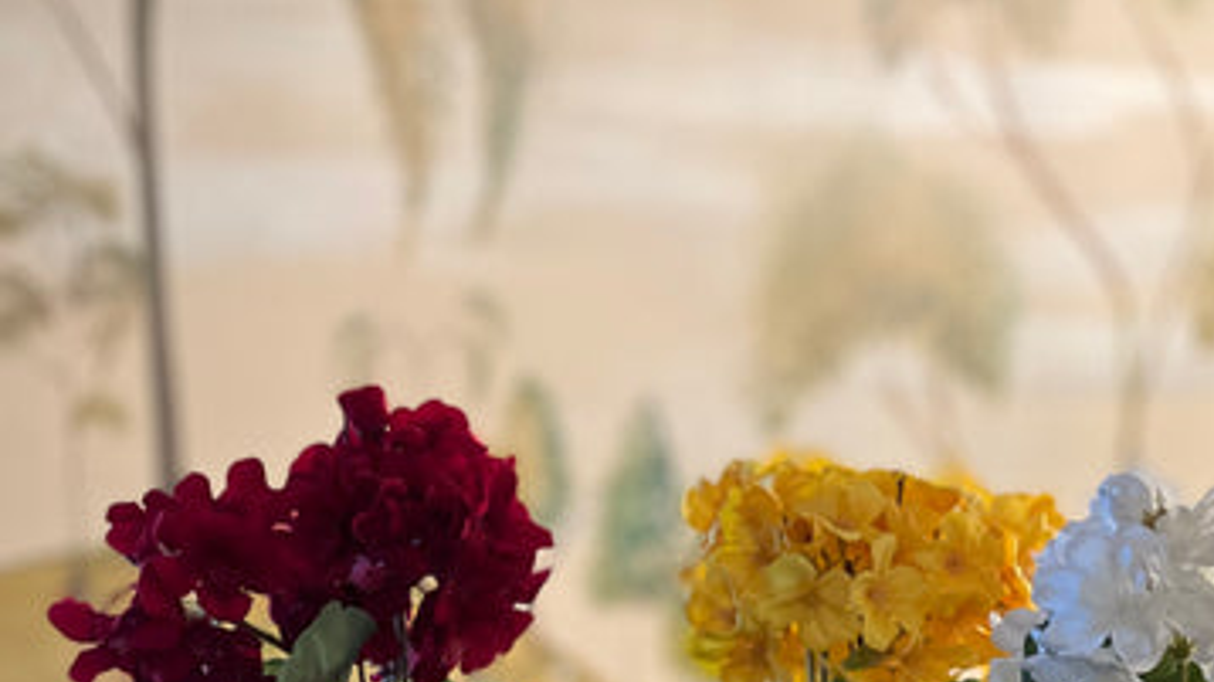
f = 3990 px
1. Find the depth of the red geranium flower at pixel (x=306, y=558). Answer in m. Answer in JSON.
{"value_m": 1.40}
2. What would the red geranium flower at pixel (x=306, y=558) measure tip to tip (m)? Answer in JSON.
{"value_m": 0.17}
